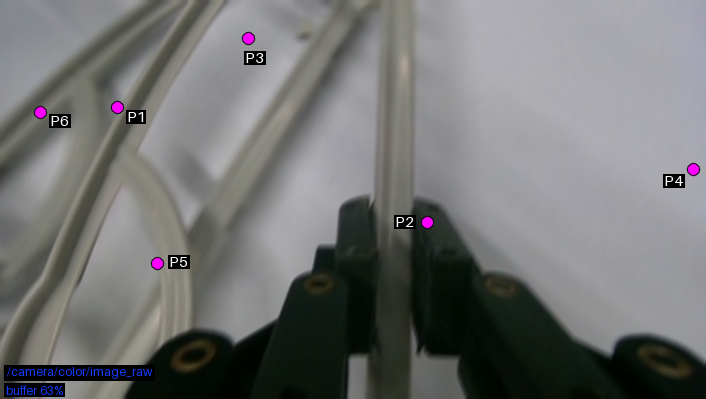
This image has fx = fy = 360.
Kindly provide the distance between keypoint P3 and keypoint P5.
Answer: Around 0.108 m.
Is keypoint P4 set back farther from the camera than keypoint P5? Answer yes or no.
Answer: Yes
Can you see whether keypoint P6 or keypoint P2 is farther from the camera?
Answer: I'd go with keypoint P6.
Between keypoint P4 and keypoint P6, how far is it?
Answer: 0.263 m
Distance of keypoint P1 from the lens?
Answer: Roughly 0.154 m.
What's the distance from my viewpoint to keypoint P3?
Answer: It's 0.167 m away.
